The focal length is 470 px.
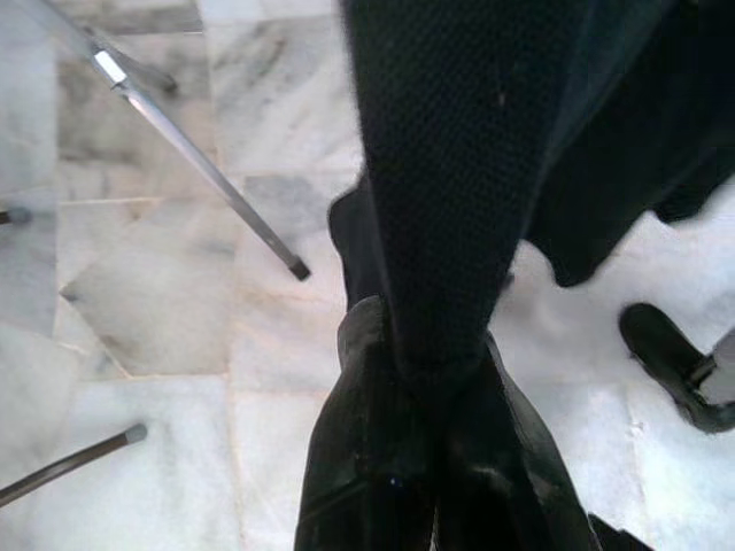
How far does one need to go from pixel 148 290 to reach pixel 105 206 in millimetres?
190

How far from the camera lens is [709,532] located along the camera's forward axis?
612 mm

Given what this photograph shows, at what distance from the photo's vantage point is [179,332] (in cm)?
77.5

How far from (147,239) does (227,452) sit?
1.295ft

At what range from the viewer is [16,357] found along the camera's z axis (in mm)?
811

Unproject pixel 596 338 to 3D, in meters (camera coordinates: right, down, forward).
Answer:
(0.325, 0.088, 0.679)

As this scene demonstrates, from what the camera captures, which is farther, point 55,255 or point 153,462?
point 55,255

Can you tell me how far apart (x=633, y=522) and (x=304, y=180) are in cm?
70.5

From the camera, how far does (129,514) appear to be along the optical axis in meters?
0.722

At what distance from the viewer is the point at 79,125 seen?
34.86 inches

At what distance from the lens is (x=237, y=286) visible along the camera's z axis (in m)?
0.777

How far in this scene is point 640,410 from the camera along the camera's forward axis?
2.135 ft

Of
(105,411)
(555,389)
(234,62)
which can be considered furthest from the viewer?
(234,62)

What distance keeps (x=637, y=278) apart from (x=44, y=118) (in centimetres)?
109.9

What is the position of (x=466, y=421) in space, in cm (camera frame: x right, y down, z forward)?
(1.2, 1.9, 6.0)

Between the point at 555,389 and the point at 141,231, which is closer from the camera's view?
the point at 555,389

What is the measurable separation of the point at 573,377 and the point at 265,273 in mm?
501

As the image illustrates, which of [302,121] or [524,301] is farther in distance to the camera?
[302,121]

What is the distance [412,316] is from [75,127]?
105.2 cm

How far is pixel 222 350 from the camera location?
2.486 ft

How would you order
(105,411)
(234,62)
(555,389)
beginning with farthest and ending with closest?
(234,62), (105,411), (555,389)

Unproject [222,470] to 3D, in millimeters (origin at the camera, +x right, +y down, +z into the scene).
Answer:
(-233, 296, 717)

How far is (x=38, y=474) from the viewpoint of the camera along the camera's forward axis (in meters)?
0.660
